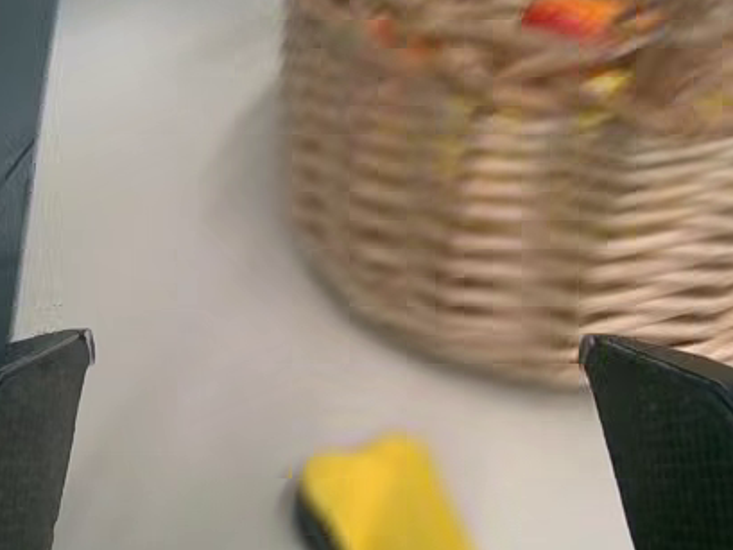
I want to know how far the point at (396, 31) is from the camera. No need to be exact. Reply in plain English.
It's about 18 cm away.
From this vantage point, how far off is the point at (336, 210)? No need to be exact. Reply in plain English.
Close to 21 cm.
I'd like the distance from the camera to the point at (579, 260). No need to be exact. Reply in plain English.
Roughly 18 cm.
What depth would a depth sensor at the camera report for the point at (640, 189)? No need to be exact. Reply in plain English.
The camera is 17 cm from the point at (640, 189).
